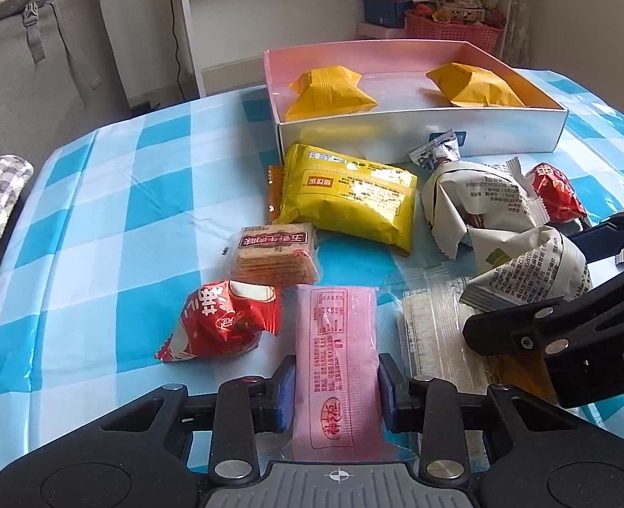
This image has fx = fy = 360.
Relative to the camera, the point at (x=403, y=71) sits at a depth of 39.0 centimeters.
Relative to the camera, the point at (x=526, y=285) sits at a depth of 12.9 centimeters.
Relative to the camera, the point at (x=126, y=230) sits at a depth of 23.5 centimeters.
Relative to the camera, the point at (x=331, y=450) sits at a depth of 11.0 centimeters.
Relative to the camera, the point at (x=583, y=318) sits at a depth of 8.4 centimeters.
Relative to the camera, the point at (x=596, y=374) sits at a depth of 6.8 centimeters.
